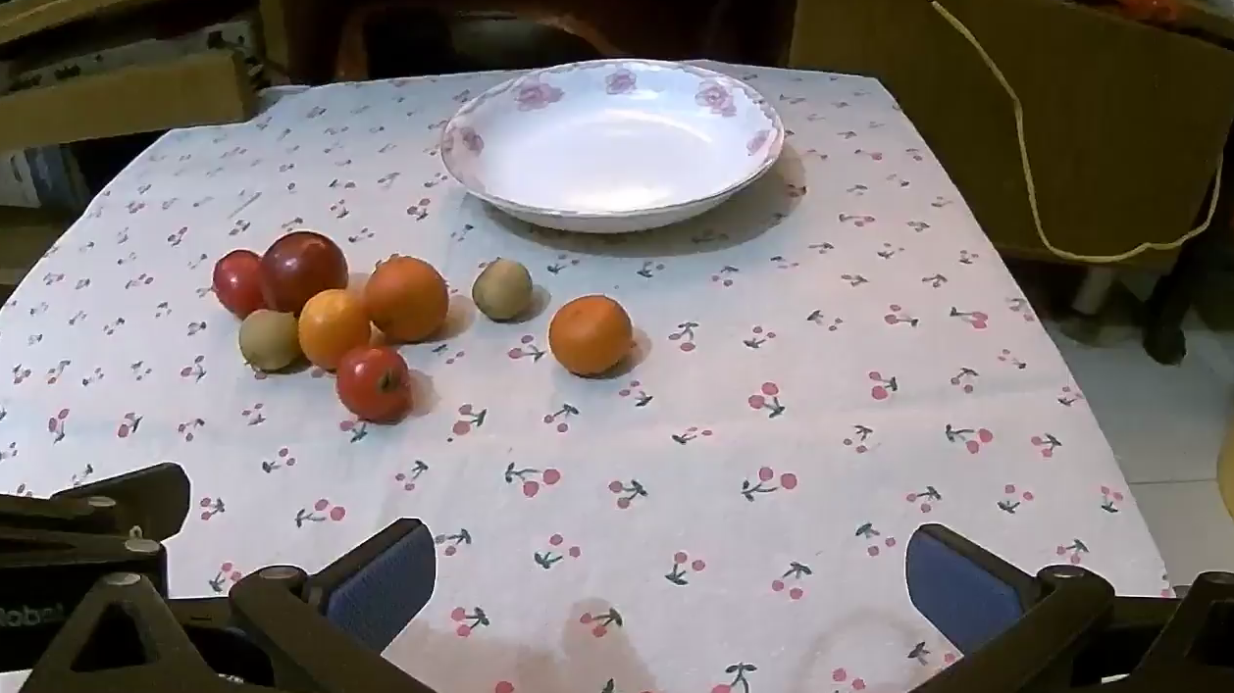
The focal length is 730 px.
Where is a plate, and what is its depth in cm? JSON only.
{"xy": [615, 146], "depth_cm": 40.5}
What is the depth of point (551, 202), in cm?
36.4
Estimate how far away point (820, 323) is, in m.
0.303
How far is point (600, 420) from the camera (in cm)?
26.4
